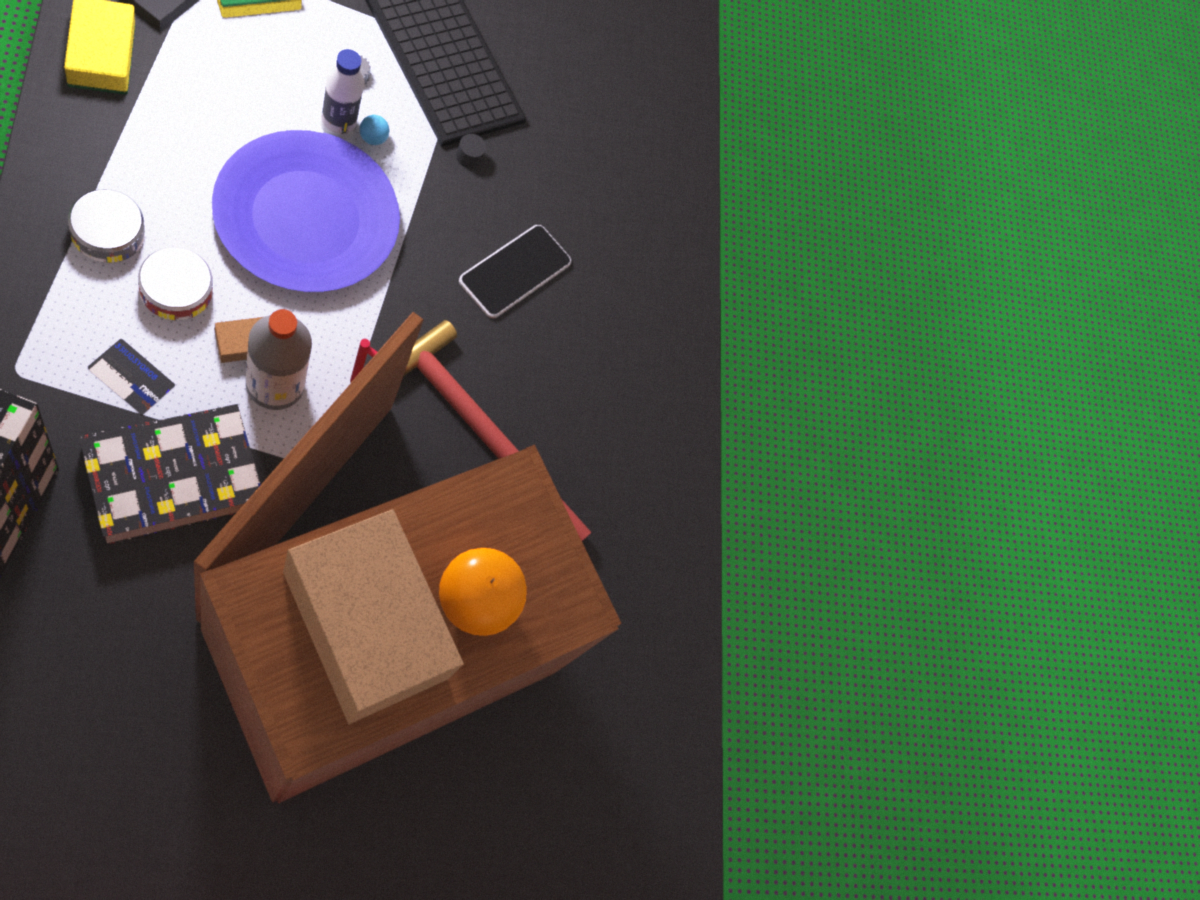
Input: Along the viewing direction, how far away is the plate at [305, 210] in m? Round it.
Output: 1.6m
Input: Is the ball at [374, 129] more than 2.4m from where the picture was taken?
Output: nope
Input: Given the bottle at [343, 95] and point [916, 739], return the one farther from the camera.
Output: point [916, 739]
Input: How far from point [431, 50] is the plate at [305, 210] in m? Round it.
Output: 0.3m
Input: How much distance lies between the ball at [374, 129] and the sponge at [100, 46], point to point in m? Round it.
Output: 0.3m
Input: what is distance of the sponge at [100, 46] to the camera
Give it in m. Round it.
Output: 1.6m
